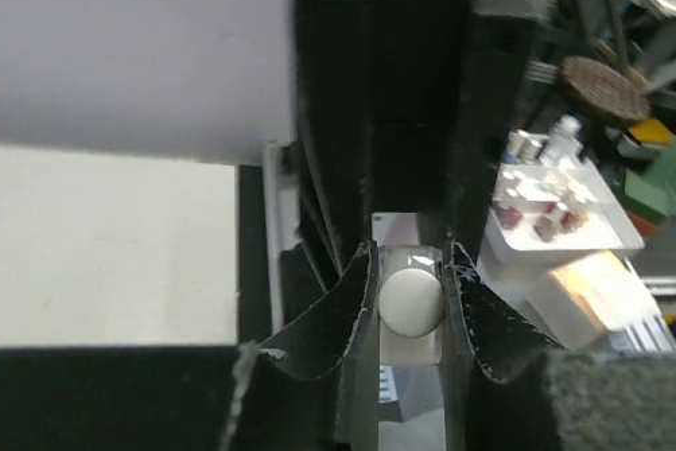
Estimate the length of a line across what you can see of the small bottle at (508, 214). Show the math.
Real span ≈ 5.7 cm
Edges: (505, 191), (511, 228)
Span in pixels = √((511 - 505)² + (228 - 191)²) = 37 px
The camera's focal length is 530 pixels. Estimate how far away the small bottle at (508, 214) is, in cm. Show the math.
Distance = focal length · real span / span in pixels = 530 · 5.7 / 37 = 81.6 cm
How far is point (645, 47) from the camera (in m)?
2.253
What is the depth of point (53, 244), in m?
0.564
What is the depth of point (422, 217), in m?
0.187
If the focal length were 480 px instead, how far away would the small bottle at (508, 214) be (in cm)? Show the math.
Distance = focal length · real span / span in pixels = 480 · 5.7 / 37 = 73.9 cm
